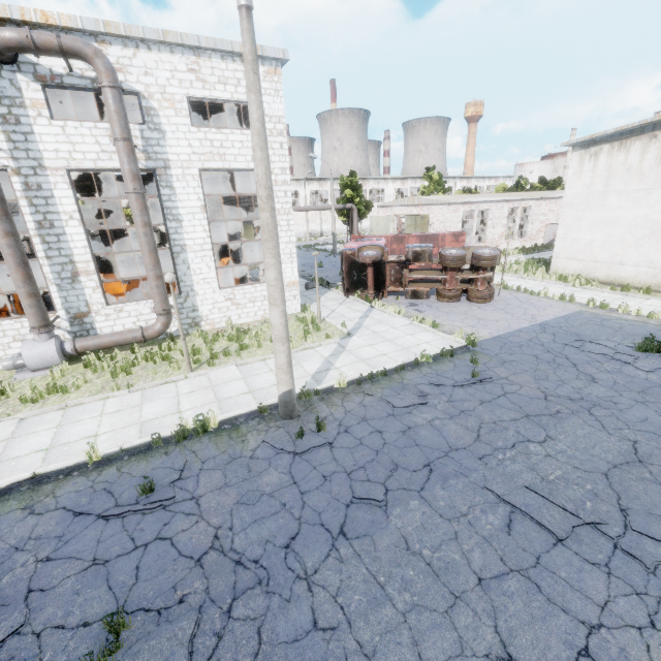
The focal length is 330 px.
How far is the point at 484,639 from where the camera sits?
4.17 m

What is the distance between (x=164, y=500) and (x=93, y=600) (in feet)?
5.61

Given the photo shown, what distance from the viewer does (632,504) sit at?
5.87 meters

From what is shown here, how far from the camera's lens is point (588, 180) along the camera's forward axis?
19594mm

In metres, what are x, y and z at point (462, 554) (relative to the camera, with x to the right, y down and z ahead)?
(2.07, 3.51, 5.20)

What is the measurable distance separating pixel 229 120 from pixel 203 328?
13993mm

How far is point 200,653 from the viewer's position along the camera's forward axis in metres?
4.18

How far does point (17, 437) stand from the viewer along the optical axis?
855cm

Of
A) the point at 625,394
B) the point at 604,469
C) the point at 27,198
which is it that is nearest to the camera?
the point at 604,469

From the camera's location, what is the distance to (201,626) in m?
4.45

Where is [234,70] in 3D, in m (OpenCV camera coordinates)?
(-3.83, -10.41, 13.24)

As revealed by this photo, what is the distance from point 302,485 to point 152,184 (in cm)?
2942

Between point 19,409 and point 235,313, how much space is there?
8449 mm

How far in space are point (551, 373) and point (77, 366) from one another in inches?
654

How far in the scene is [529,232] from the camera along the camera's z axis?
3534cm

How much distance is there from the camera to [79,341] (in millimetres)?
12531

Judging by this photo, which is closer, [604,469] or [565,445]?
[604,469]

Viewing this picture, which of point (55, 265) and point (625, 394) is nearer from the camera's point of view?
point (625, 394)

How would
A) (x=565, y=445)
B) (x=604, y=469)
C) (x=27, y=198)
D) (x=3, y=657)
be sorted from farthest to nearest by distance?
(x=27, y=198) > (x=565, y=445) > (x=604, y=469) > (x=3, y=657)

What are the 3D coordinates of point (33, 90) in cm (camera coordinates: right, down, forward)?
(-977, -790, 1088)

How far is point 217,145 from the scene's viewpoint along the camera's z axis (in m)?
13.7

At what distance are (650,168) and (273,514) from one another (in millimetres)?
23895

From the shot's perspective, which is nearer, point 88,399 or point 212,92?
point 88,399
